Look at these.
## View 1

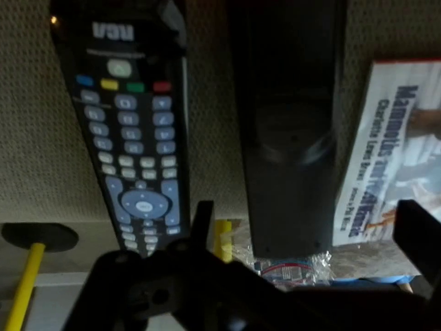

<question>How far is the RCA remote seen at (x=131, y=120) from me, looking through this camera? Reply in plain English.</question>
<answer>I'd estimate 14.2 cm.</answer>
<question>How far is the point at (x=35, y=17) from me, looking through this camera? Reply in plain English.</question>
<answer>The depth is 15.5 cm.</answer>
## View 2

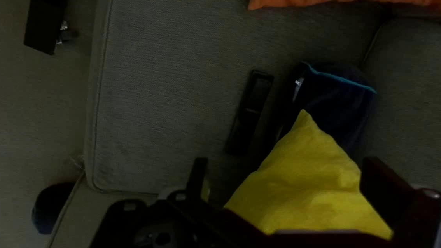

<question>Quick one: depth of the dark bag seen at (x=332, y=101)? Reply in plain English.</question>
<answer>Depth: 52.1 cm.</answer>
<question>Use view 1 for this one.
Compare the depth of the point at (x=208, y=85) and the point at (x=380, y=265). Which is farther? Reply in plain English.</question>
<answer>The point at (x=380, y=265), by depth.</answer>
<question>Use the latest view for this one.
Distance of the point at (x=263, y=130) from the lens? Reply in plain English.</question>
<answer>Approximately 65.2 cm.</answer>
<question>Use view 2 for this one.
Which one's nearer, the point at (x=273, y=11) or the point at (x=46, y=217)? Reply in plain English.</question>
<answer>The point at (x=273, y=11) is the nearer one.</answer>
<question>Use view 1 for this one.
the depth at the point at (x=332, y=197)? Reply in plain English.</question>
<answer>It's about 18.2 cm away.</answer>
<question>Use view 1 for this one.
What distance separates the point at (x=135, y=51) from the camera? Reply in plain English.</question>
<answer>Roughly 12.2 cm from the viewpoint.</answer>
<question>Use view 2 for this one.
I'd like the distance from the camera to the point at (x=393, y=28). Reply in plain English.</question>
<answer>58.2 cm, roughly.</answer>
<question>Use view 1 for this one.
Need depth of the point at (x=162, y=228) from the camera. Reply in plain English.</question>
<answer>The camera is 20.1 cm from the point at (x=162, y=228).</answer>
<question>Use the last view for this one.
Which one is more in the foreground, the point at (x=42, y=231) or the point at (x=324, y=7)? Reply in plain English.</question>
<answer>The nearer one is the point at (x=324, y=7).</answer>
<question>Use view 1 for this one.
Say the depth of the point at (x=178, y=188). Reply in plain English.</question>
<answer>The depth is 17.5 cm.</answer>
